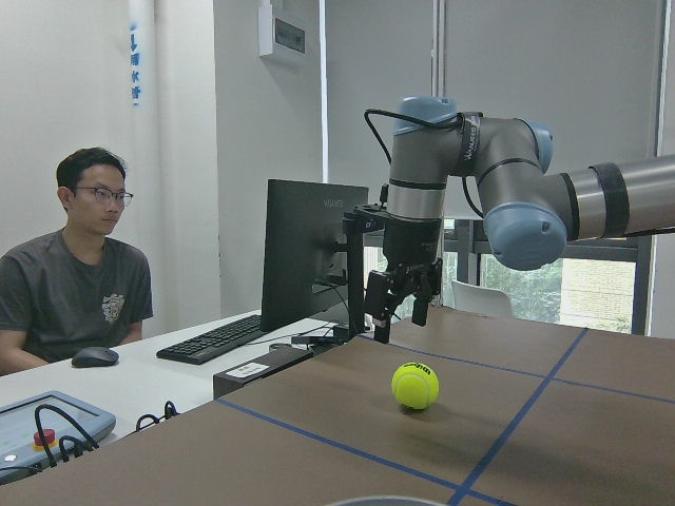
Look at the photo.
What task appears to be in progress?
Possibly a robotic arm reaching for a ball
what depth is the monitor near x=311, y=248 at
[metres] Answer in JSON.
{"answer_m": 1.13}
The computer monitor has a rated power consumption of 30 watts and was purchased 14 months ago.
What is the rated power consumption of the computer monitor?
The rated power consumption of the computer monitor is 30 watts.
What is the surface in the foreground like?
It is a brown tabletop marked with blue lines.
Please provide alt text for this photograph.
A robotic arm is positioned above a table holding a yellow-green tennis ball, while a man wearing glasses sits at a neighbouring desk.
